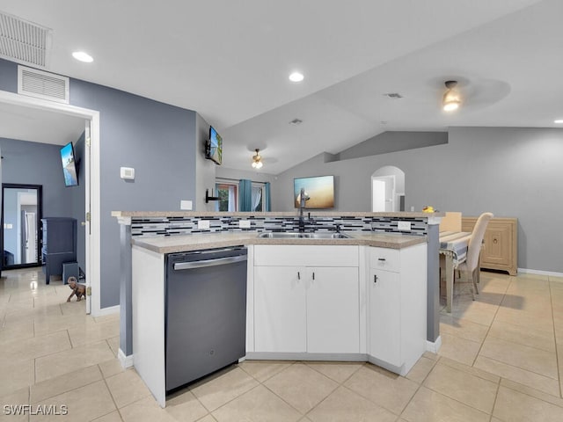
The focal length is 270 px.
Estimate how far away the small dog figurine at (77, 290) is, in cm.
311.6
